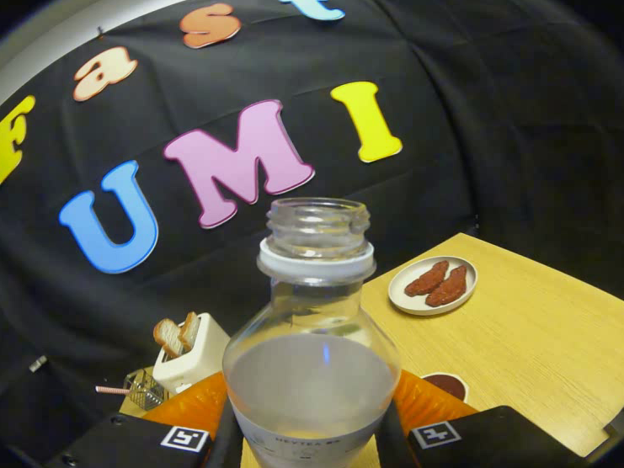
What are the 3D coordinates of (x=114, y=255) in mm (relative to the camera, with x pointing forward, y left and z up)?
(640, 561, -59)

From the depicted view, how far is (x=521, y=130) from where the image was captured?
0.696m

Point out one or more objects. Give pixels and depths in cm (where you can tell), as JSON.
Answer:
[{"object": "table", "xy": [541, 341]}, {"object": "square black-and-white marker tag", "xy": [184, 439]}, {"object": "bottle", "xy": [311, 376], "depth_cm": 7.5}]

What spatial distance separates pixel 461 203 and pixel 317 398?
104.7cm

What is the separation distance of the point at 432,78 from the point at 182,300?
1.257 m

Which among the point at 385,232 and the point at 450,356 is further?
the point at 385,232

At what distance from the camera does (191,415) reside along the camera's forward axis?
76 mm

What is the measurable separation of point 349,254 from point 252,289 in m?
0.719

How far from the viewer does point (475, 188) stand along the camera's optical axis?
953 mm

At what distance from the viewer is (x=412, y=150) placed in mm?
849

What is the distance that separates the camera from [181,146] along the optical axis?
669 millimetres

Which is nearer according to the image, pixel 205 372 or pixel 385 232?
pixel 205 372

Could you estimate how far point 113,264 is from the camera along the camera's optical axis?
0.640 metres

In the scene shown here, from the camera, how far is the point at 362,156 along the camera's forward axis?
2.635 ft

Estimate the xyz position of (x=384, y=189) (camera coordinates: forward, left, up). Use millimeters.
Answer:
(832, -225, 160)

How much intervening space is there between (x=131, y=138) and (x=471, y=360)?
3.247 feet

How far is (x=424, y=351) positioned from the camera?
16.04 inches

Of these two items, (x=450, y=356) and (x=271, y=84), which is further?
(x=271, y=84)
